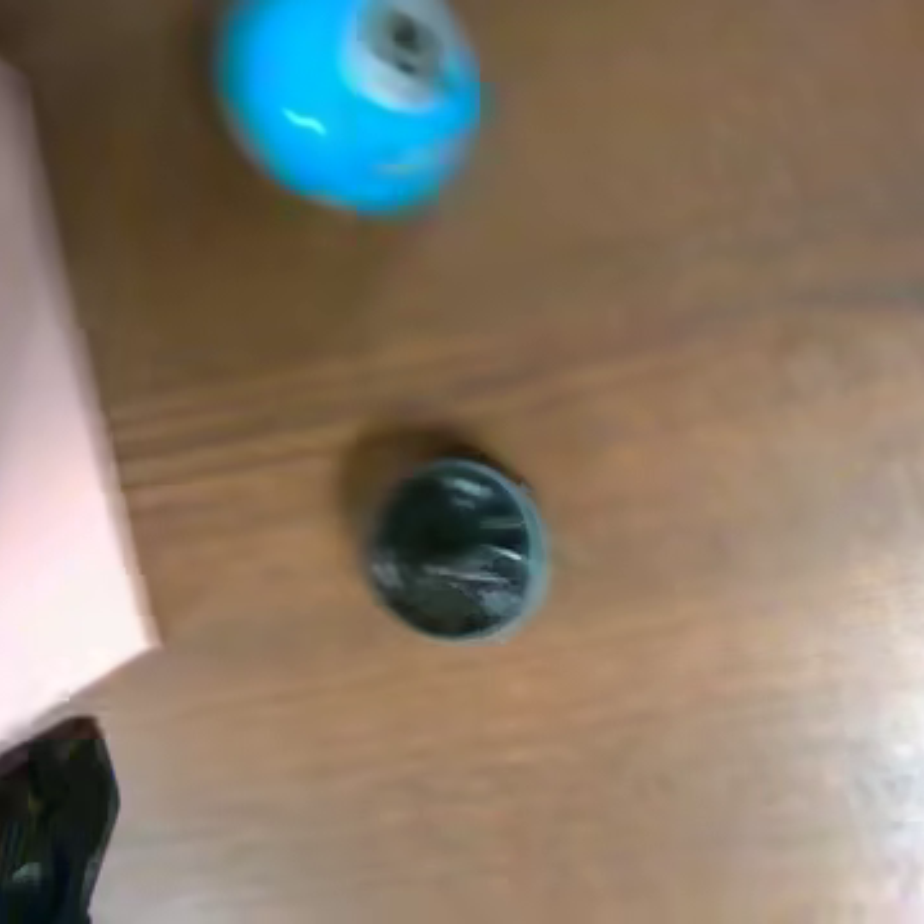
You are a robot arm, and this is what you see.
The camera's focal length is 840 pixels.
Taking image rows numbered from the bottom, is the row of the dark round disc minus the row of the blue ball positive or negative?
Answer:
negative
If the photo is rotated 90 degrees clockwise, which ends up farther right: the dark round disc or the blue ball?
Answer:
the blue ball
